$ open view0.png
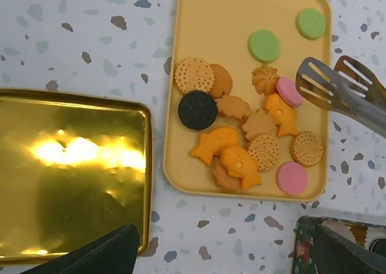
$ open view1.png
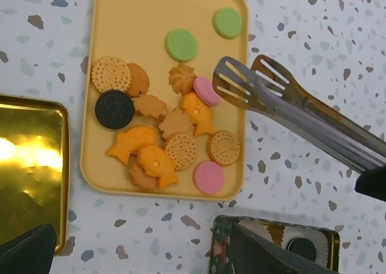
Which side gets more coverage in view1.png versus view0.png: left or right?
right
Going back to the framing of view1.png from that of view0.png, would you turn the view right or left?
right
